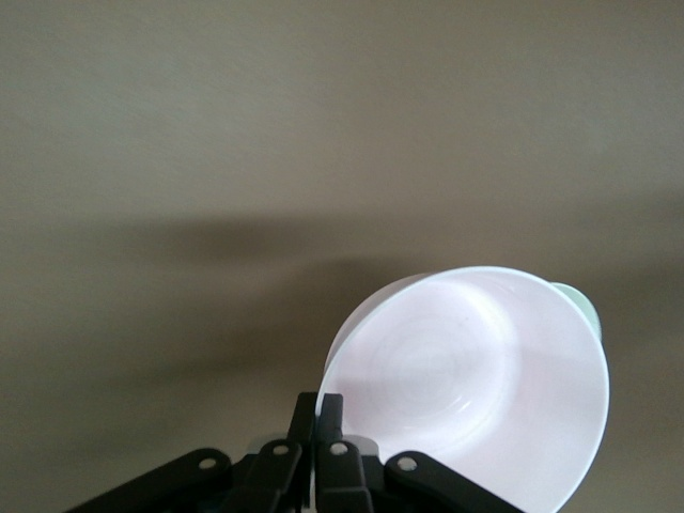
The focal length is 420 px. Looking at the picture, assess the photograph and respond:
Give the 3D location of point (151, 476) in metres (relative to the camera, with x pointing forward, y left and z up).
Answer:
(0.104, 0.049, -0.054)

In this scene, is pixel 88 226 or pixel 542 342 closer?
pixel 542 342

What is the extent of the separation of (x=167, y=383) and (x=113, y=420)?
0.140 ft

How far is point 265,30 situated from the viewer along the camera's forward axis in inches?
9.85

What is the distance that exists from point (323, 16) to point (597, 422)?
26.4 cm

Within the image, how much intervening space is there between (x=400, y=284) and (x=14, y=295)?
0.772 ft

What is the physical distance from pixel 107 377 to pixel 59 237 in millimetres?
96

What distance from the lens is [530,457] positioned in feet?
0.59

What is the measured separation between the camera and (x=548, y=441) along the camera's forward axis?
6.96 inches

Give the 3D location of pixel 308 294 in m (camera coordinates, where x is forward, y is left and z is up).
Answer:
(0.299, 0.027, -0.024)

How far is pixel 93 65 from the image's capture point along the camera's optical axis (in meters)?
0.23

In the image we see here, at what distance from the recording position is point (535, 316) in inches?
6.85

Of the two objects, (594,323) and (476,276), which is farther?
(594,323)

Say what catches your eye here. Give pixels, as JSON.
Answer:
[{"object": "white bowl", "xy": [581, 305]}]

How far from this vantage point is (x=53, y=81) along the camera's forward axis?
0.742ft

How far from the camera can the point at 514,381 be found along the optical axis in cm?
19.4

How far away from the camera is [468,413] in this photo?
201 millimetres
